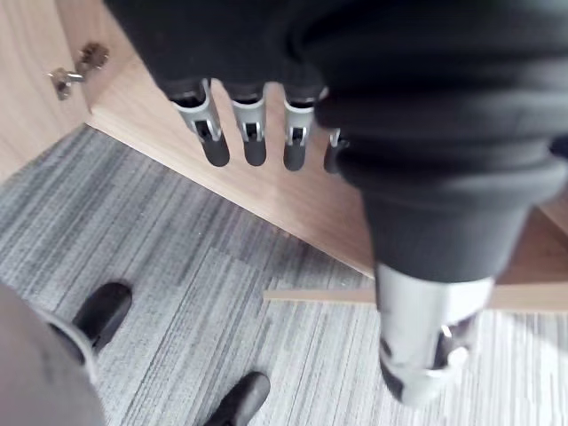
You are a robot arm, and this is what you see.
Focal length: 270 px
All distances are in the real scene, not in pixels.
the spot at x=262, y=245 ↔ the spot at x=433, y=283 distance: 22.7 inches
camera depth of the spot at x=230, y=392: 21.2 inches
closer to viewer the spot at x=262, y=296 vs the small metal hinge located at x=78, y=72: the small metal hinge located at x=78, y=72
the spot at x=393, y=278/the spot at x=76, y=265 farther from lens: the spot at x=76, y=265
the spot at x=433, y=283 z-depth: 2.9 inches
